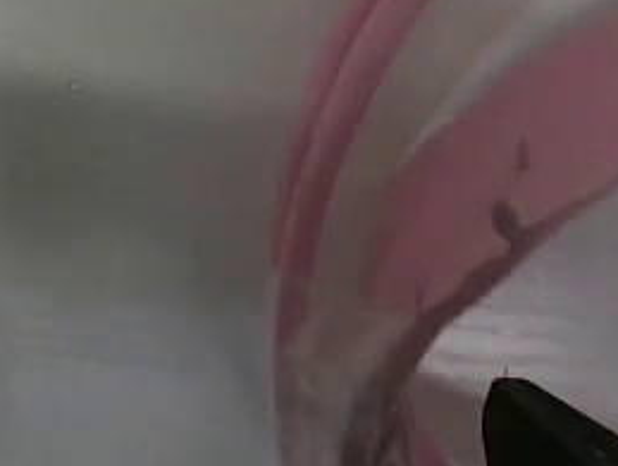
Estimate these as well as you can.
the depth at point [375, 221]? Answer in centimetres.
Point [375, 221] sits about 16.5 cm away.

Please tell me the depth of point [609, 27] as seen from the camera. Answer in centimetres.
Estimated at 16.0 cm.

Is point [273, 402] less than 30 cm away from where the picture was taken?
yep

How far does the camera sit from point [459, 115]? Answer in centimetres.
It's 16.1 cm away.

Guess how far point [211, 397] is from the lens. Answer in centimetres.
Estimated at 17.3 cm.

